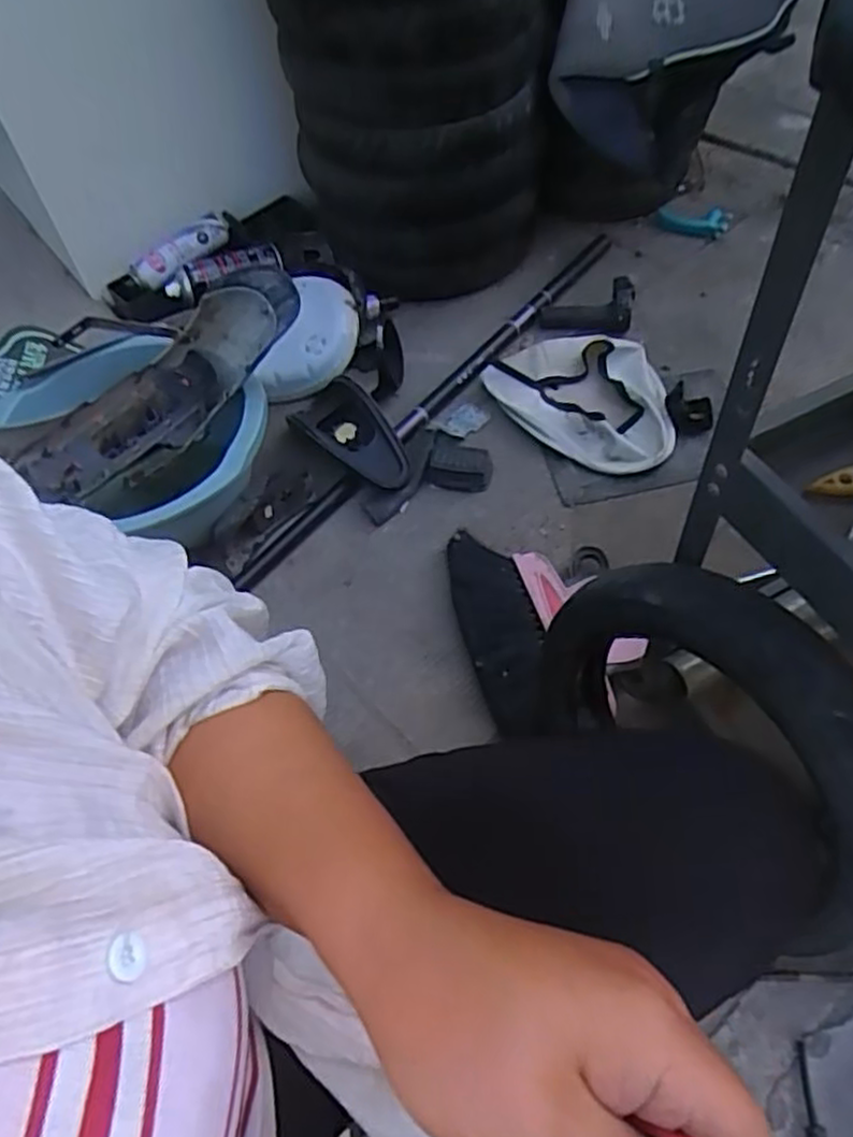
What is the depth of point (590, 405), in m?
1.12
